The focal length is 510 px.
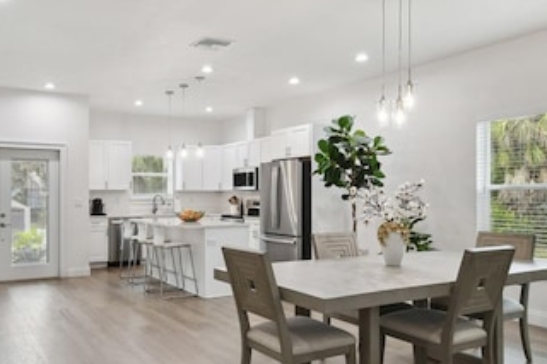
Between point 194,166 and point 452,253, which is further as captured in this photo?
point 194,166

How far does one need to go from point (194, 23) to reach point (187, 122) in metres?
5.56

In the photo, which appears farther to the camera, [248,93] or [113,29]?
[248,93]

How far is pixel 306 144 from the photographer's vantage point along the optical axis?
295 inches

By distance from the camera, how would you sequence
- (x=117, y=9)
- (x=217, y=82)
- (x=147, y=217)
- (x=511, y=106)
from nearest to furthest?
1. (x=117, y=9)
2. (x=511, y=106)
3. (x=217, y=82)
4. (x=147, y=217)

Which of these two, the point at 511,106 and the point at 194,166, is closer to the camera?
the point at 511,106

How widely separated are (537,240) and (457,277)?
257 centimetres

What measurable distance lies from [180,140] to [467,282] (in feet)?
24.4

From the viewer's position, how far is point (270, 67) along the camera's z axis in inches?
238

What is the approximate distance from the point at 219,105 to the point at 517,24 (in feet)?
15.3

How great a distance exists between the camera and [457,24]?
479 centimetres

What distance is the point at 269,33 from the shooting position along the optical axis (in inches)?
188

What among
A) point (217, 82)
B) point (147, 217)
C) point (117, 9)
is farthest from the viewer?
point (147, 217)

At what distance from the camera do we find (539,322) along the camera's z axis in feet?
16.9

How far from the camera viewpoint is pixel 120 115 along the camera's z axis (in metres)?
9.05

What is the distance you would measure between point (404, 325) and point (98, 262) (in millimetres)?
6335

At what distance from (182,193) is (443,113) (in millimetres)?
5209

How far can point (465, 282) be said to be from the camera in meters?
3.04

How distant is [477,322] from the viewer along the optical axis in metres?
3.57

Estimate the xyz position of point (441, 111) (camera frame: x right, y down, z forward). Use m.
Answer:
(1.80, -0.77, 5.98)

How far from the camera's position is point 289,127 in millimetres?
8074

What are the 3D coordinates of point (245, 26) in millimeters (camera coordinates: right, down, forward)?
(-273, -1373, 4550)

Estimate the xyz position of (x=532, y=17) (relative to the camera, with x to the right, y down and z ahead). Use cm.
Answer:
(214, -138, 471)
